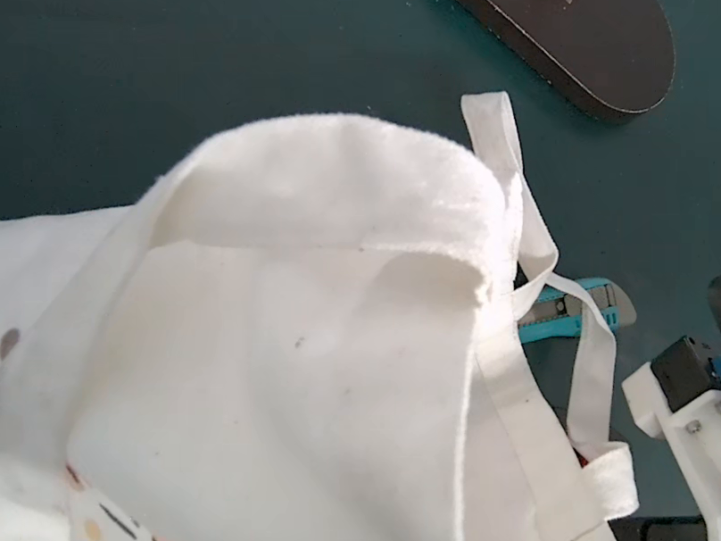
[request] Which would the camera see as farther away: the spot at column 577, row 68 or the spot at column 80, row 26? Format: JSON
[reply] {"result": "spot at column 577, row 68"}
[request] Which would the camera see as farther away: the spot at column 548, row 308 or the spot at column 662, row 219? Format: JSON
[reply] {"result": "spot at column 662, row 219"}
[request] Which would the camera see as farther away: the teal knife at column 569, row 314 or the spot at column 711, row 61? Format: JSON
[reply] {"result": "spot at column 711, row 61"}
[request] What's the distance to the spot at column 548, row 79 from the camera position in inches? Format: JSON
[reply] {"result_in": 15.4}
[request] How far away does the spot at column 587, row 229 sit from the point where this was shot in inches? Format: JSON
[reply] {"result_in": 15.0}
